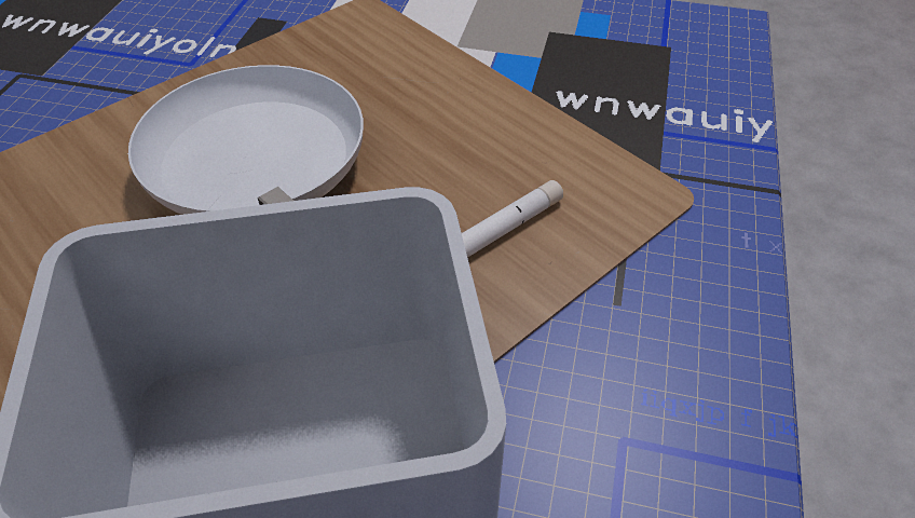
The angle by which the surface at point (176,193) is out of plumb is 88°.
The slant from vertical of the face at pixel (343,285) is 0°.
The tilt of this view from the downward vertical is 42°.
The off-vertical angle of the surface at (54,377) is 0°.
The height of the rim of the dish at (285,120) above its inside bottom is 16 mm.
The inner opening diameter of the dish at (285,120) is 108 mm.
